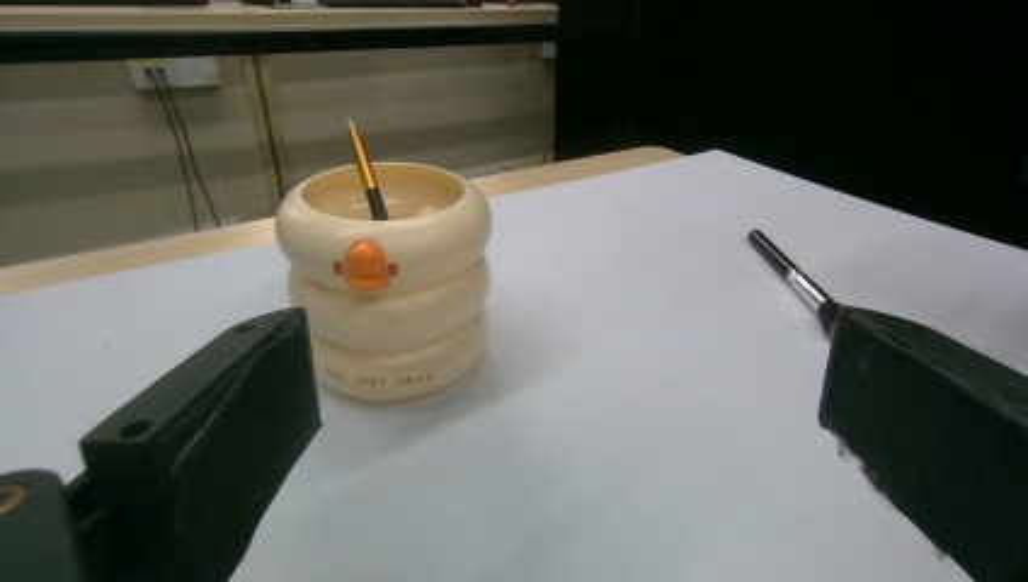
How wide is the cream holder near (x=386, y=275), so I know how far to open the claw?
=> Close to 9.5cm.
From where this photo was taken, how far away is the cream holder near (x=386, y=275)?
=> Roughly 22.1cm.
